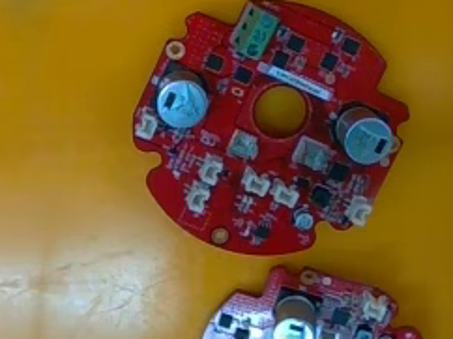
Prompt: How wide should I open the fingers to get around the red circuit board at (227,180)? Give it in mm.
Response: 91 mm

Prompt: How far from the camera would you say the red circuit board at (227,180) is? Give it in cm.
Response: 25.8 cm

